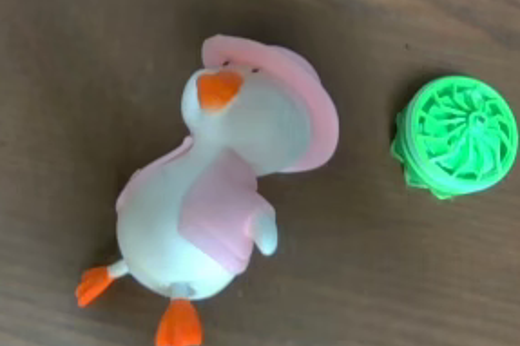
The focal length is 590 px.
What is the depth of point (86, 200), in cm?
24.9
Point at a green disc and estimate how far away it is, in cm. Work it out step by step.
Position in the image: (455, 142)
Edge pixels: (401, 162), (509, 111)
Apparent size = √((509 - 401)² + (162 - 111)²) = 119 px
Physical size ≈ 5.2 cm
Distance from the camera = focal length · physical size / apparent size = 590 · 5.2 / 119 = 25.8 cm
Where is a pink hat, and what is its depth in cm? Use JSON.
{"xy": [225, 49], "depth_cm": 22.4}
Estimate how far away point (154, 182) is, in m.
0.215
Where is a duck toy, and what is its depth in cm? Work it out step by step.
Position in the image: (194, 214)
Edge pixels: (160, 294), (293, 52)
Apparent size = √((293 - 160)² + (294 - 52)²) = 276 px
Physical size ≈ 10.3 cm
Distance from the camera = focal length · physical size / apparent size = 590 · 10.3 / 276 = 22.0 cm
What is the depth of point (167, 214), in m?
0.206
